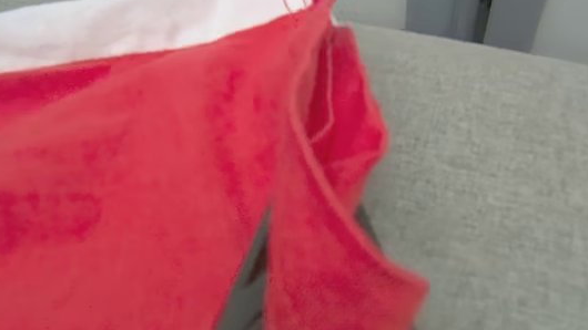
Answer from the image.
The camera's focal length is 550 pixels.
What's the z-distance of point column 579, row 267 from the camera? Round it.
The depth is 12cm.
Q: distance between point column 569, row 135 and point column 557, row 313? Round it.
About 6cm apart.
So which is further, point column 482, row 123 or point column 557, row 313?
Point column 482, row 123 is further.
